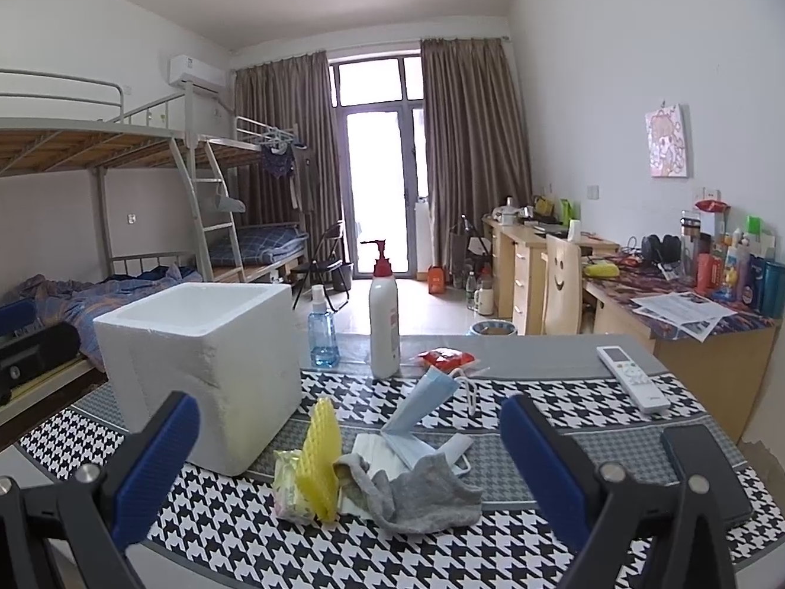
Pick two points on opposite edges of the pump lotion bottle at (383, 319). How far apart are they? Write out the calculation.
True span ≈ 19.5 cm
Endpoints: (379, 240), (386, 377)
Span in pixels = √((386 − 379)² + (377 − 240)²) = 137 px
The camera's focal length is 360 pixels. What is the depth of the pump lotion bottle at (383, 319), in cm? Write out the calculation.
Distance = focal length × true span ÷ span in pixels = 360 × 19.5 ÷ 137 = 51.2 cm
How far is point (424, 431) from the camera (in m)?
0.392
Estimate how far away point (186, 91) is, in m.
1.913
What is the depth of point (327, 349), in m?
0.572
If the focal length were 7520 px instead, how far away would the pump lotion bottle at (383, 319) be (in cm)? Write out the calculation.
Distance = focal length × true span ÷ span in pixels = 7520 × 19.5 ÷ 137 = 1070.4 cm
